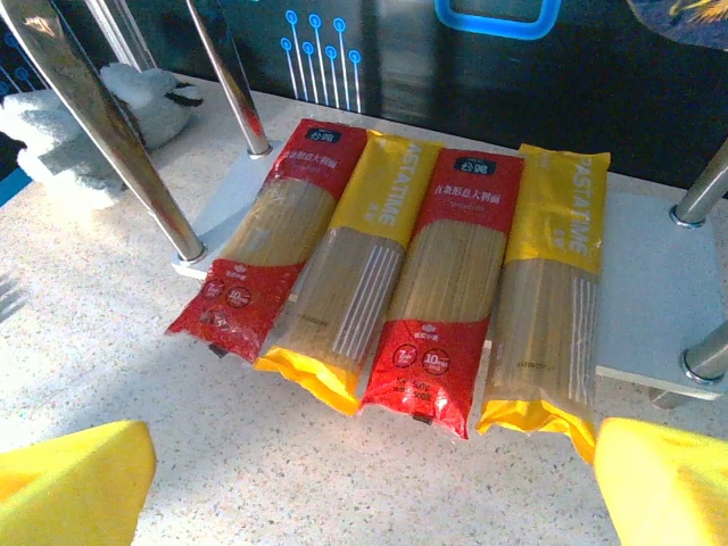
To back away from the red pack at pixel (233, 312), should the gripper move toward the left or right side of the image? Right
Which edge of the photo, left or right, is the red pack farther from? Right
